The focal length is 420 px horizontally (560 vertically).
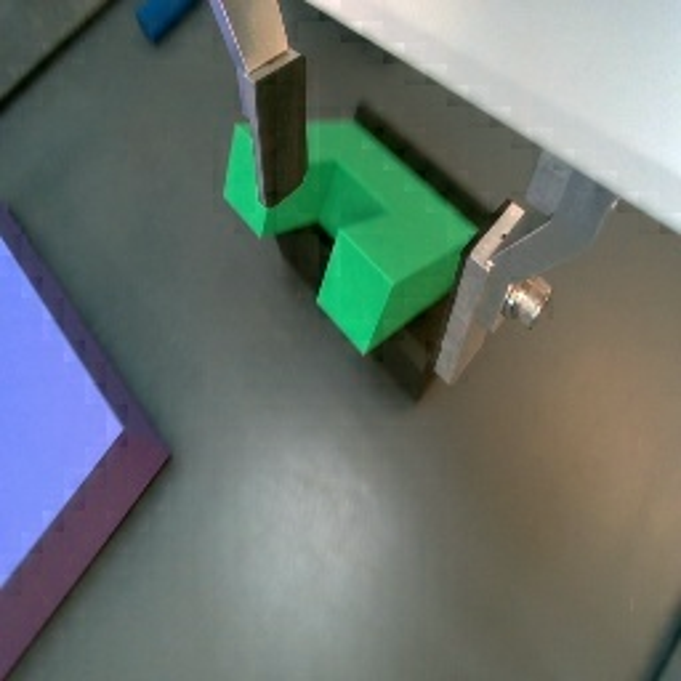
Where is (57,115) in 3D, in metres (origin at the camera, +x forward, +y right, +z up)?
(0.355, -0.237, 0.147)

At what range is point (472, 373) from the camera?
0.814 feet

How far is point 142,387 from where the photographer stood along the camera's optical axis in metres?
0.272

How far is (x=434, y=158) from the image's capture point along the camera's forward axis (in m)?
0.295

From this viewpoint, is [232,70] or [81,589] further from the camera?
[232,70]

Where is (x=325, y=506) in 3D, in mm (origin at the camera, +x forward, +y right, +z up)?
(237, -4, -70)

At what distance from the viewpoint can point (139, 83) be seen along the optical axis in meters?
0.353

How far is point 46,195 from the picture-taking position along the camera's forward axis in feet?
1.082

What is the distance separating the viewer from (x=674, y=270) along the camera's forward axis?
0.251 metres

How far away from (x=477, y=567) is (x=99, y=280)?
28.6cm

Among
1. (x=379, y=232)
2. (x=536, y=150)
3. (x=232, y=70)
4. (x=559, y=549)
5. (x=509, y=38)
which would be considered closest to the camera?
(x=509, y=38)

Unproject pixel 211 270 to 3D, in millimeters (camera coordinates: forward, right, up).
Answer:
(291, -85, 39)

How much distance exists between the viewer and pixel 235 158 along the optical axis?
0.205 meters

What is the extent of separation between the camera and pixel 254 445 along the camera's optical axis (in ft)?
0.827

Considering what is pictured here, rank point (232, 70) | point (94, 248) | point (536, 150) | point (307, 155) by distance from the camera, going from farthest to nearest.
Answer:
point (232, 70)
point (94, 248)
point (536, 150)
point (307, 155)

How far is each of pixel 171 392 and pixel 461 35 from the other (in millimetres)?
244

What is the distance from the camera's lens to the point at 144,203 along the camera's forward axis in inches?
12.41

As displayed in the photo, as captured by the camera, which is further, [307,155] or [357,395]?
[357,395]

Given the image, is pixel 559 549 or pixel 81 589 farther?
pixel 81 589

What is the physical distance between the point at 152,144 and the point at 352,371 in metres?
0.217

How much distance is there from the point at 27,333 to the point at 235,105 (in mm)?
196

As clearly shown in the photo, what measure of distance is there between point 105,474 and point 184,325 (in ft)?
0.306

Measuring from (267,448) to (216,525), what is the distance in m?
0.044
